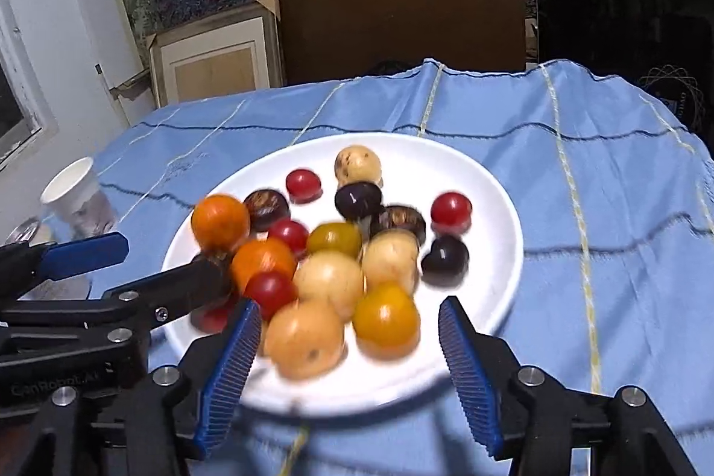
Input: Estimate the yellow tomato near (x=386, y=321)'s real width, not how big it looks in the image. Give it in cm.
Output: I'd say 3.6 centimeters.
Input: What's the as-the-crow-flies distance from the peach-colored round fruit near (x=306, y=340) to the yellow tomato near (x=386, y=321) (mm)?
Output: approx 42 millimeters
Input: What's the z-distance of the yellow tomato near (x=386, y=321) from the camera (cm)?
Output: Around 18.6 centimeters.
